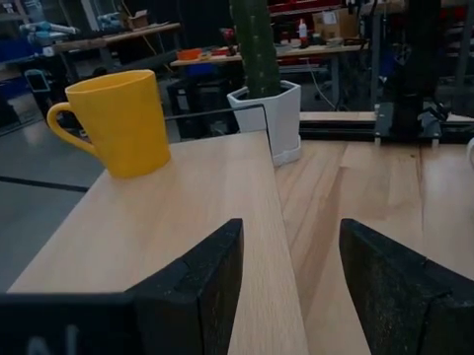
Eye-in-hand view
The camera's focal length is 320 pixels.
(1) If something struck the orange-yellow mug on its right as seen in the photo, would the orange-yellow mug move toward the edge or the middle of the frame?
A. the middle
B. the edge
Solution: B. the edge
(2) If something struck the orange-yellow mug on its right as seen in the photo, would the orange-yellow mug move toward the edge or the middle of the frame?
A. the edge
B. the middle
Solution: A. the edge
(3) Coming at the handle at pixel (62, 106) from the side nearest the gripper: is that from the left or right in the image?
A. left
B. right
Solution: B. right
